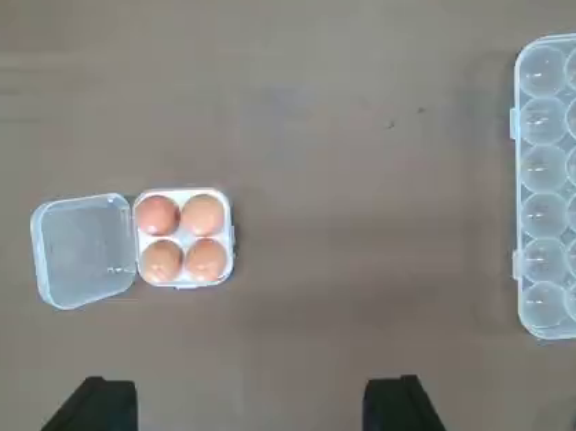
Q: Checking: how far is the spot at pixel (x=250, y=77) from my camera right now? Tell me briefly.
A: Estimated at 0.561 metres.
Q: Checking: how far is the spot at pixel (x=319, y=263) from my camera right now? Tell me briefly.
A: Estimated at 0.586 metres.
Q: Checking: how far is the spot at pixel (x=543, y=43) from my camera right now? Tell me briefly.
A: Estimated at 0.511 metres.
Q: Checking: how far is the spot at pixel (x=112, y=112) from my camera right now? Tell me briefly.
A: Estimated at 0.572 metres.
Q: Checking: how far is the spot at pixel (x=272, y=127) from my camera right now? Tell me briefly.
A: Estimated at 0.567 metres.
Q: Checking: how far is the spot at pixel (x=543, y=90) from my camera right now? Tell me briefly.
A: Estimated at 0.530 metres.
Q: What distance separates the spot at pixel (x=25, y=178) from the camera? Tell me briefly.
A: 0.586 metres, roughly.
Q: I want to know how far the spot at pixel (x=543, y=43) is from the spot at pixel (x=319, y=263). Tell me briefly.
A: I'd say 0.314 metres.
